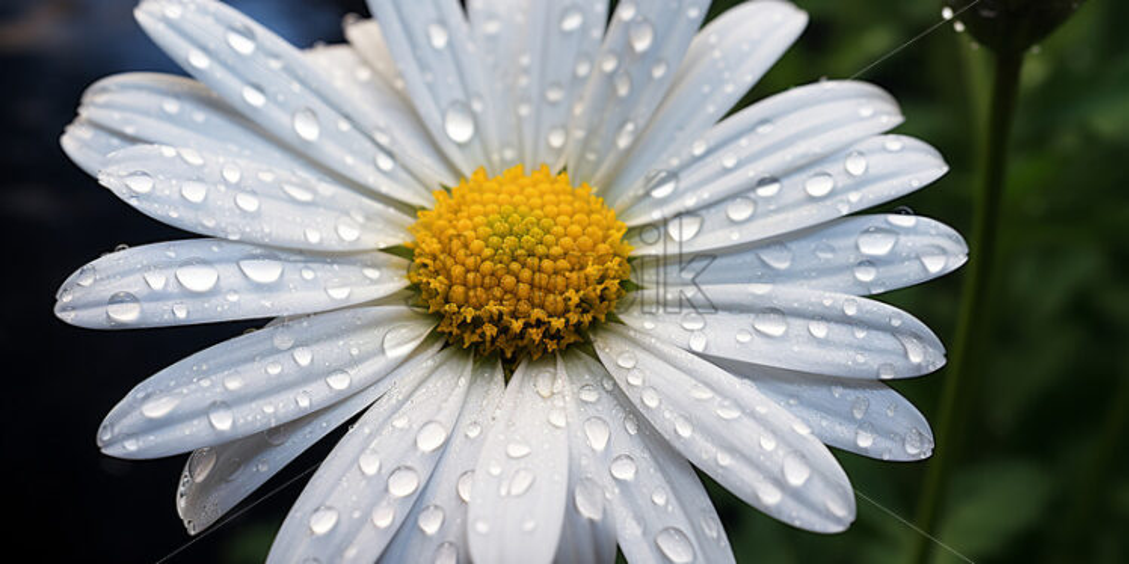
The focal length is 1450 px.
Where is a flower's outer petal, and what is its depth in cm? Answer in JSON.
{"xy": [218, 284], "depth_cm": 9.6}
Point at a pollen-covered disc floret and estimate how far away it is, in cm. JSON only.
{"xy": [518, 261], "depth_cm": 10.8}
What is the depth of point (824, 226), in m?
0.102
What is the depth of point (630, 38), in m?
0.109
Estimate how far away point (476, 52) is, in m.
0.113
